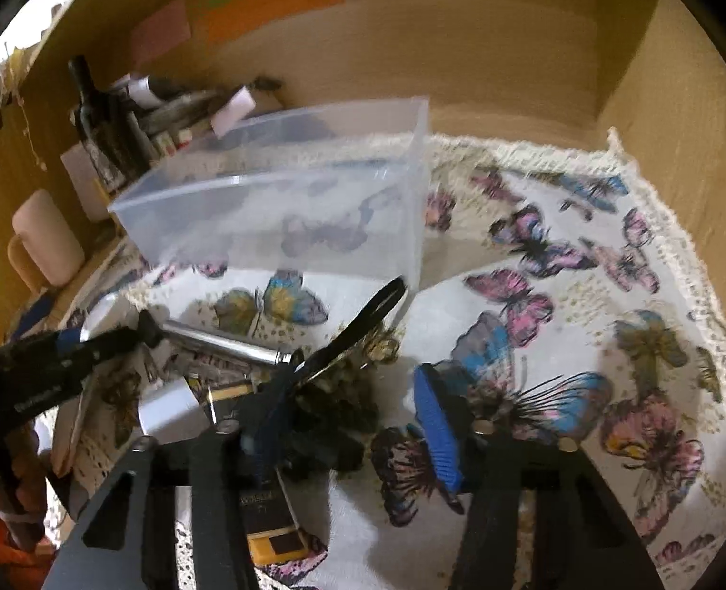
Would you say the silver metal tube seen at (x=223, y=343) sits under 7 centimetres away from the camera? nope
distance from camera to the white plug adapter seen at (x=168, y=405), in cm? around 9.7 centimetres
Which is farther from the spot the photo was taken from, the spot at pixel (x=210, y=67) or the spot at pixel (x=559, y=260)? the spot at pixel (x=210, y=67)
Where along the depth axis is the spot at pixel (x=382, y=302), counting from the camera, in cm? around 15.7 centimetres
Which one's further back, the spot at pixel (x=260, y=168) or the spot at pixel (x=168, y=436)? the spot at pixel (x=260, y=168)
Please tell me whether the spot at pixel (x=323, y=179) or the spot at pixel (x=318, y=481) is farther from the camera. the spot at pixel (x=323, y=179)
